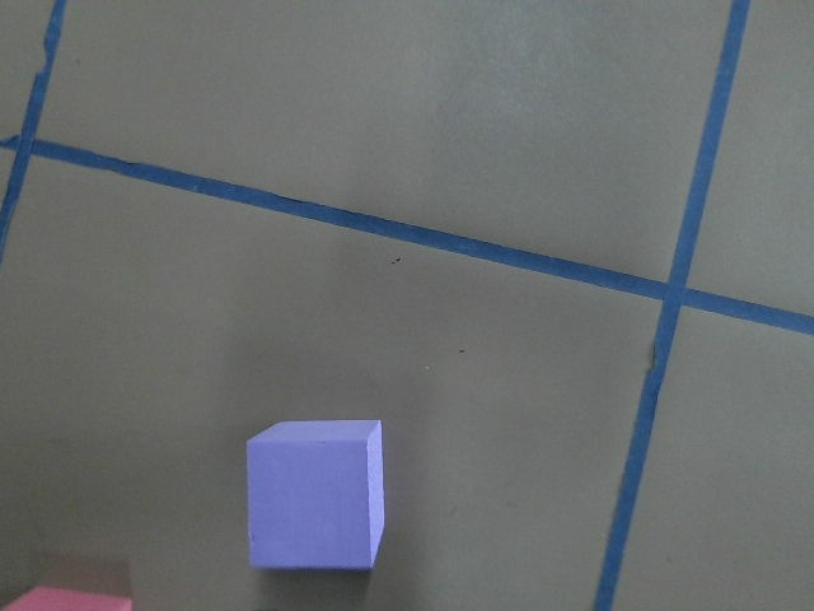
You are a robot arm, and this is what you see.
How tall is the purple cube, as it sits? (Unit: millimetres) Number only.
62
